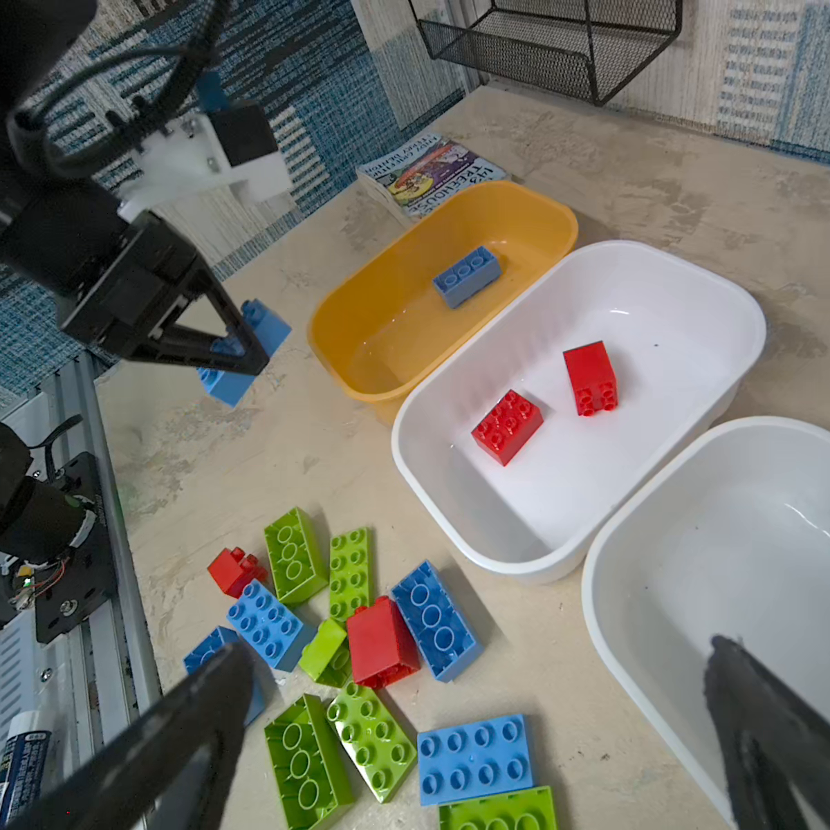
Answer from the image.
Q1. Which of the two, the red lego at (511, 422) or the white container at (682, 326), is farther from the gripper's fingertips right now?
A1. the white container

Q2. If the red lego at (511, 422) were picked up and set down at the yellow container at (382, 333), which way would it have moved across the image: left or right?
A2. left

